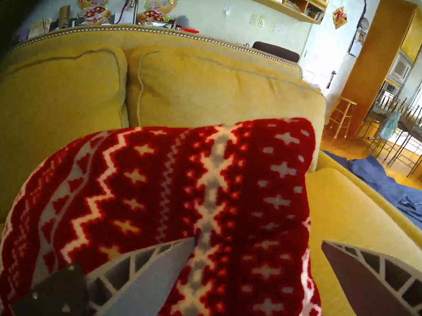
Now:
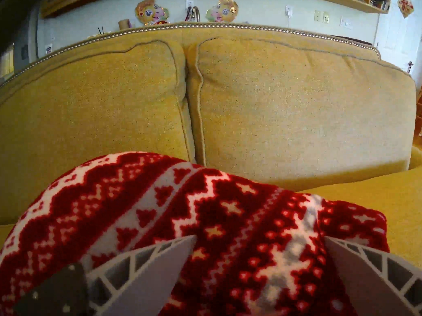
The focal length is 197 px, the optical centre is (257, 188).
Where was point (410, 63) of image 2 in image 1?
[333, 72]
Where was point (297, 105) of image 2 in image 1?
[226, 118]
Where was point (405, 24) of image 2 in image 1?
[335, 34]
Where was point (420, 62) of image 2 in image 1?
[343, 71]
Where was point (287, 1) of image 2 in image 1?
[226, 0]
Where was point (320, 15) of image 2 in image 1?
[256, 18]
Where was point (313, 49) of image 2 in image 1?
[242, 69]
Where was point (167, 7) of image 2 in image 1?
out of view
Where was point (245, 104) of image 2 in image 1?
[182, 115]
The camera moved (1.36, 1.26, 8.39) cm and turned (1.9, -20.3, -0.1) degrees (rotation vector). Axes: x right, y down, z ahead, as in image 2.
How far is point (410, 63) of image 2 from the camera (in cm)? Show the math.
In image 1: (333, 72)
Lens distortion: too large to triangulate
Estimated depth ≈ 220.5 cm
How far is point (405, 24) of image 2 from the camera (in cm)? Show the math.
In image 1: (335, 34)
Lens distortion: too large to triangulate
Estimated depth ≈ 185.5 cm
